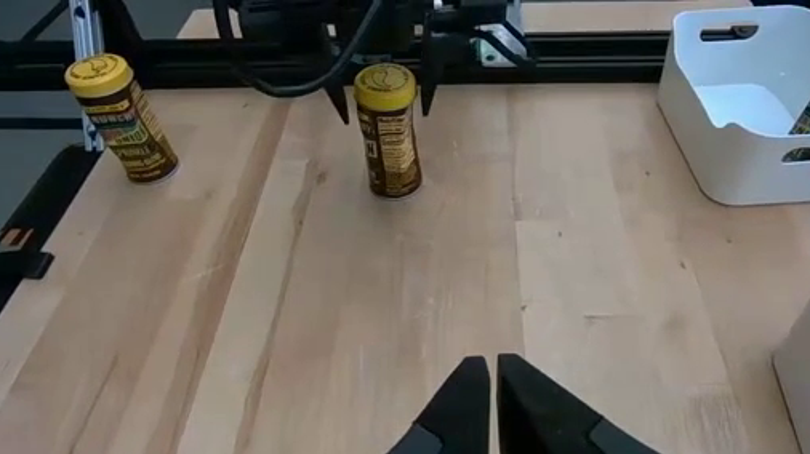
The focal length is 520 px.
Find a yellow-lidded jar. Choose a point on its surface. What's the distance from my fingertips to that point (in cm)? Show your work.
Where the fingertips would meet: pixel (486, 378), depth: about 10.9 cm
Yellow-lidded jar: pixel (101, 77), depth: about 41.8 cm
Ahead = object depth - fingertip depth = 41.8 - 10.9 = 30.9 cm
Right of the fingertips: about -28.3 cm
Down from the fingertips: about -19.2 cm
Distance = sqrt(ahead^2 + right^2 + down^2) = sqrt(30.9^2 + (-28.3)^2 + (-19.2)^2) = 46.1 cm
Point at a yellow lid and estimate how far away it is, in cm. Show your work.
Pixel: (386, 80)
Edges: (354, 87), (415, 87)
Size in the image = 415 - 354 = 61 px
True size: about 4.7 cm
Distance from the camera = focal length * true size / size in the image = 520 * 4.7 / 61 = 40.1 cm
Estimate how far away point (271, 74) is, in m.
0.584
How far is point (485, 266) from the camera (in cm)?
42.6
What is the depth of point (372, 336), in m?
0.389
